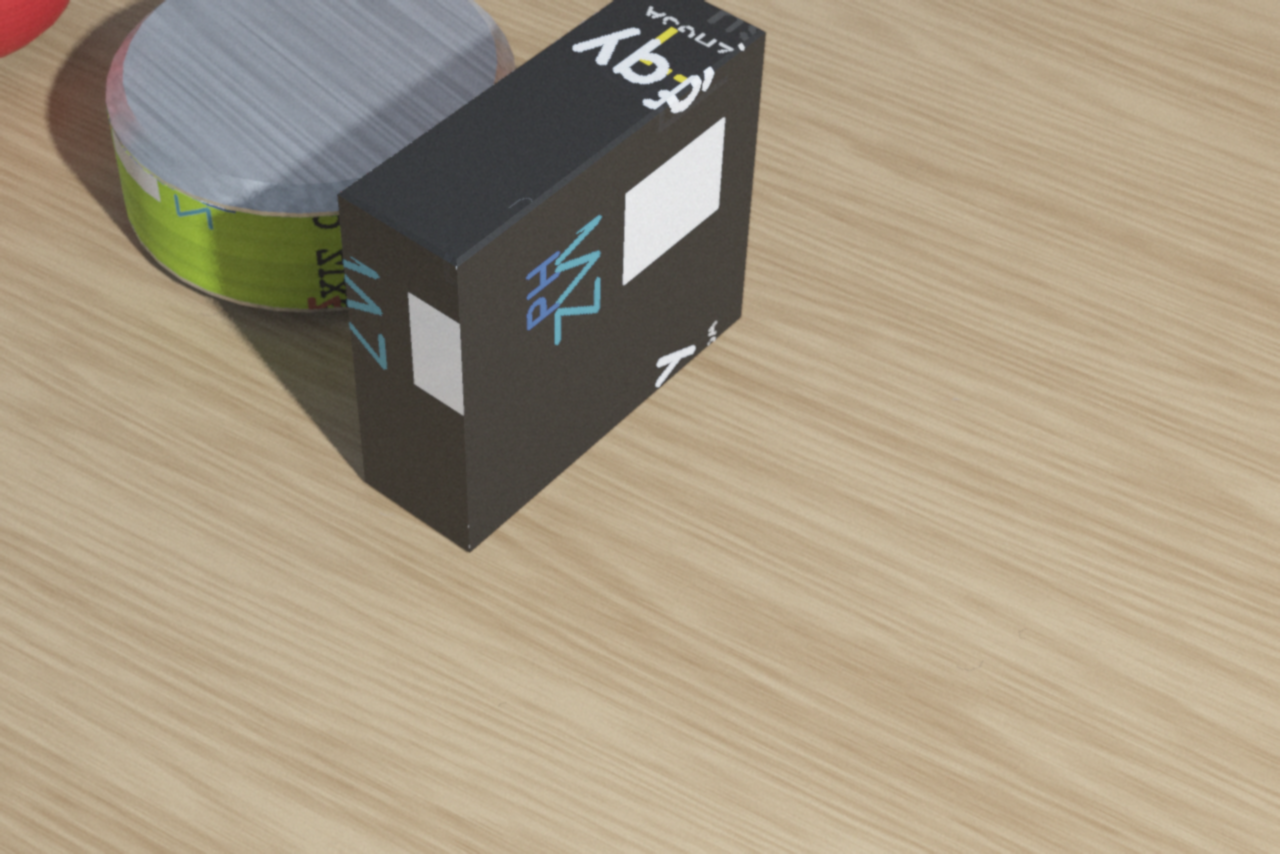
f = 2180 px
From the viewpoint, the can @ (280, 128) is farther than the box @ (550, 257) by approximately 6 cm.
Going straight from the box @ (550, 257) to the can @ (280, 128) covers 9 cm.
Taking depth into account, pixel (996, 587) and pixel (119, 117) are 20 cm apart.
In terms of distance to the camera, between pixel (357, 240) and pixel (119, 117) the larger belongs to pixel (119, 117).
